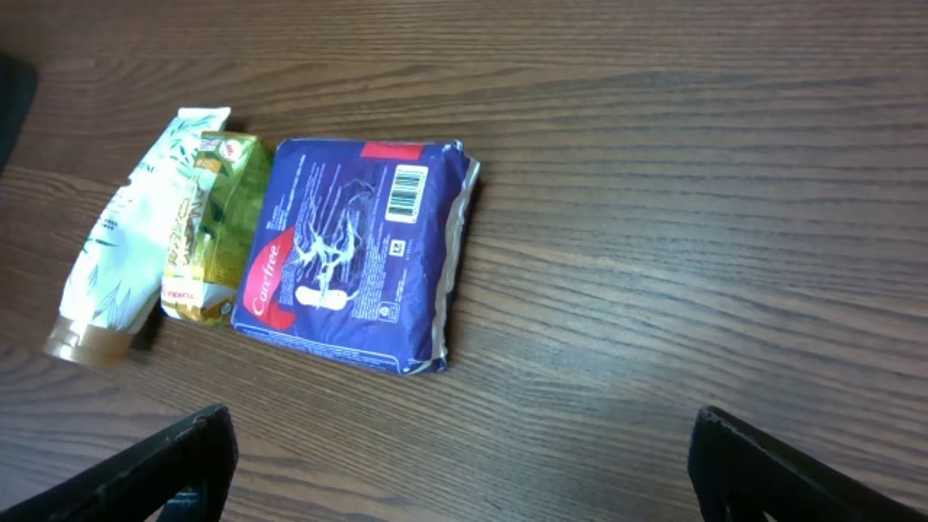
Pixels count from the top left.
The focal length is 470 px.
Query: Listing them right to left as the camera sees them, which should I name first, the green-yellow foil packet near (229,173) or the barcode?
Result: The barcode.
Query: Would pulling the barcode toward the green-yellow foil packet near (229,173) mean dragging it to the left in the image?
Result: Yes.
